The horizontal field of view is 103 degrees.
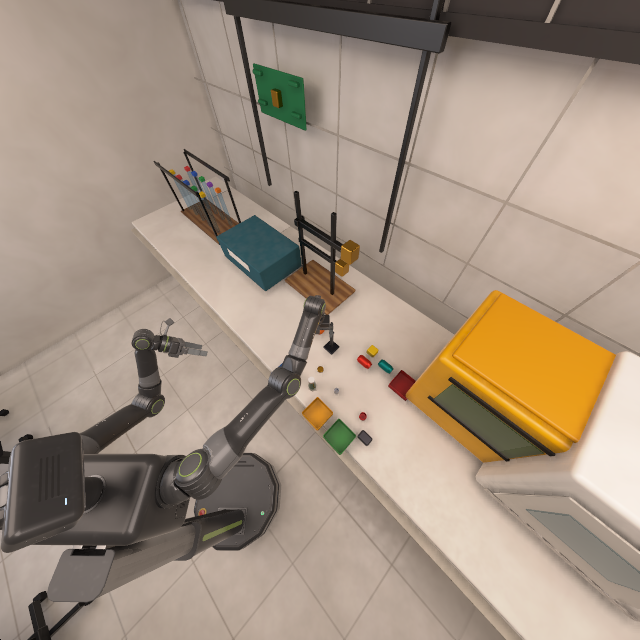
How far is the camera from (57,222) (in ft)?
6.69

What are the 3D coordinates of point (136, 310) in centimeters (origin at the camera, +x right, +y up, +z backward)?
(-199.3, 10.3, -275.2)

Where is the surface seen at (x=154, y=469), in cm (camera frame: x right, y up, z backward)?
(-43.2, -39.0, -66.1)

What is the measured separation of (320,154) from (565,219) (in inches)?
55.49

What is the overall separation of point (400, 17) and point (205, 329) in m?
2.52

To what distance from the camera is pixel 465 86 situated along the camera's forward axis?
98.7 centimetres

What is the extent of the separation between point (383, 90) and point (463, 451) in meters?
1.74

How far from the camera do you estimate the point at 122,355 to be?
2.46 meters

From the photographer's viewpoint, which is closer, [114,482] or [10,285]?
[114,482]

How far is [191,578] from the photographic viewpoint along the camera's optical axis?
159.8 cm

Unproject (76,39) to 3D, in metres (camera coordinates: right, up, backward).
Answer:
(-1.539, 1.772, -1.601)

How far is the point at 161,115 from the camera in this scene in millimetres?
2103

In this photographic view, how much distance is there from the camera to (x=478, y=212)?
123.2 cm

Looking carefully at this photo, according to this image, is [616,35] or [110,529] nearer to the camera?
[110,529]

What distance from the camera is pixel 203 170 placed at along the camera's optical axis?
8.475 feet

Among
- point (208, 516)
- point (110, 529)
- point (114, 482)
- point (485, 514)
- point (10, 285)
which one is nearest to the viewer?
point (110, 529)

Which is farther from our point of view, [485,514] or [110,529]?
[485,514]

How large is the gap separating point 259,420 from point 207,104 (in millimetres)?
2827

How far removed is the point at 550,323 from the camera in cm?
93.9

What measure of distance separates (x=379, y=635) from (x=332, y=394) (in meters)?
1.44

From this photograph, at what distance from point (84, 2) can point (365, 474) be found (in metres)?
3.15

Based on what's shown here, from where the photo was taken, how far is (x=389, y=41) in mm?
949

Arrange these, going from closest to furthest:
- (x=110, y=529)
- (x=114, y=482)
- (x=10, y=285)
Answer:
1. (x=110, y=529)
2. (x=114, y=482)
3. (x=10, y=285)
